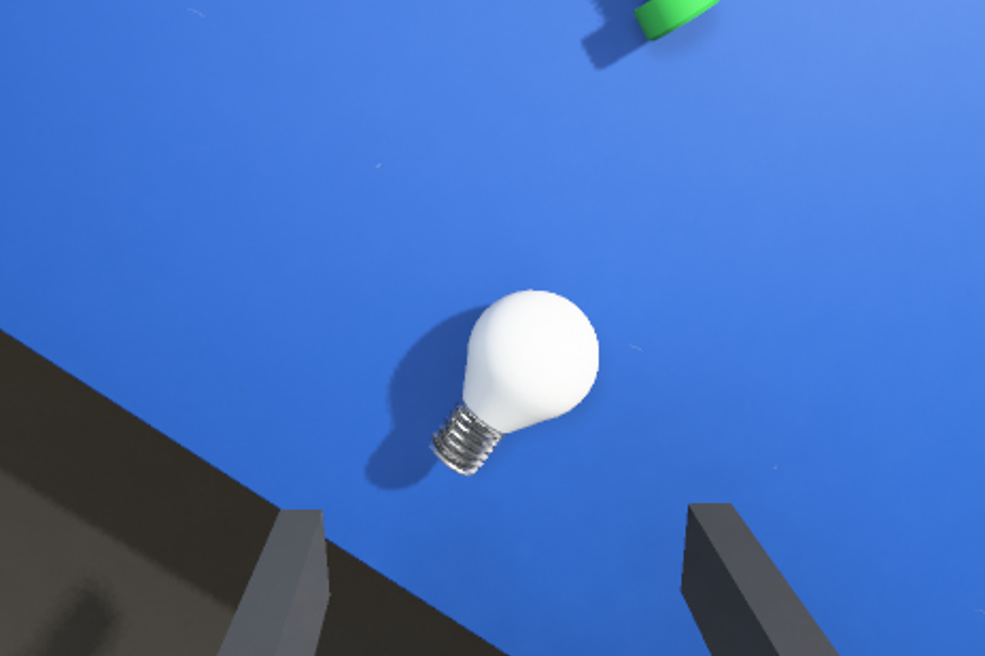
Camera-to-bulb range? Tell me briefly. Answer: That's 26.3 cm.
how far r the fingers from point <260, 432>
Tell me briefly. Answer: Distance is 19.7 cm.
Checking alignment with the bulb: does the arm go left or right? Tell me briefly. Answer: From what I can see, right.
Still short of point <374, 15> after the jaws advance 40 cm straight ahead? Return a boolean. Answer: False
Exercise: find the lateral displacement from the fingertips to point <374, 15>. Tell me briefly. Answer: 4.5 cm left, more or less.
